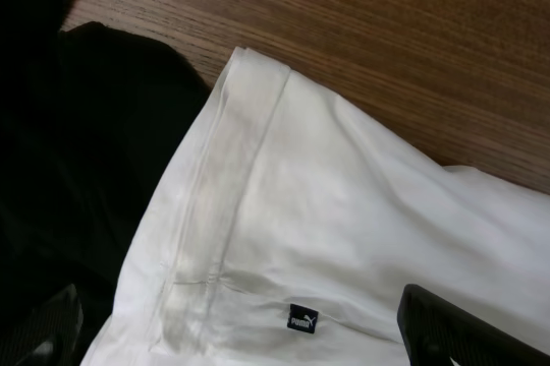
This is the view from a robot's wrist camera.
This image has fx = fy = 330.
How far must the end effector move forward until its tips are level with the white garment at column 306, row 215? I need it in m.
0.092 meters

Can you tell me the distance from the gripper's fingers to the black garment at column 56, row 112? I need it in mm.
135 millimeters

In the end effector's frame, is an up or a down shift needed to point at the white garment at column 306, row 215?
down

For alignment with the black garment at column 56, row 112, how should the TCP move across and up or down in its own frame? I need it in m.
left: 0.092 meters, up: 0.032 meters

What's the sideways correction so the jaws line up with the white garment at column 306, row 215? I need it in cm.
right: 3.7 centimeters

